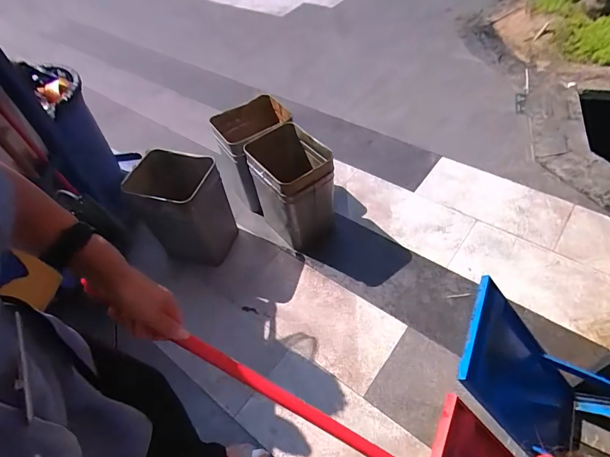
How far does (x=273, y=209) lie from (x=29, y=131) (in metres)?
0.876

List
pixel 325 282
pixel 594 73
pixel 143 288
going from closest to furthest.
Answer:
pixel 143 288 → pixel 325 282 → pixel 594 73

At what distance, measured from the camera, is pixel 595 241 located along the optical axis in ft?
4.833

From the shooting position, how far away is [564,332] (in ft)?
4.149

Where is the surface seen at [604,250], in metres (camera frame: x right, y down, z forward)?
(1.164, 0.087, 1.441)

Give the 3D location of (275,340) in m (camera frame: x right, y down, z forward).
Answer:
(-0.105, 0.403, 1.332)

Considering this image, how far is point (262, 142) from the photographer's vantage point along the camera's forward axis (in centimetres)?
146.7

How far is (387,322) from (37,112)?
4.623 ft

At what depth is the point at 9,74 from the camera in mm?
1148

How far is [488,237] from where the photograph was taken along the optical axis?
151.1 cm

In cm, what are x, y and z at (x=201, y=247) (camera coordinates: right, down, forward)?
(-47.6, 8.6, 170.6)

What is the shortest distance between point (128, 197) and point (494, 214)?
4.743 feet

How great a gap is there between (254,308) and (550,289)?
1111 millimetres

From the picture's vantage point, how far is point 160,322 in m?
0.487

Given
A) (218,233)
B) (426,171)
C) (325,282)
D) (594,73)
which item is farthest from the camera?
(594,73)

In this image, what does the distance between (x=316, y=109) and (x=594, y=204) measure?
150.8 cm

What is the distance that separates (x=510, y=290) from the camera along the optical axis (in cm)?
139.8

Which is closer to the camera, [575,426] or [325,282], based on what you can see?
[575,426]

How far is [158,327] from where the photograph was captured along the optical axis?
48.8 cm

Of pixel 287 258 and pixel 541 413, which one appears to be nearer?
pixel 541 413

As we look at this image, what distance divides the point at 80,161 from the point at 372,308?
119.3 cm

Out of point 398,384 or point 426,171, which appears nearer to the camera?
point 398,384

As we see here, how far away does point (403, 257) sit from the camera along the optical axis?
1.504m
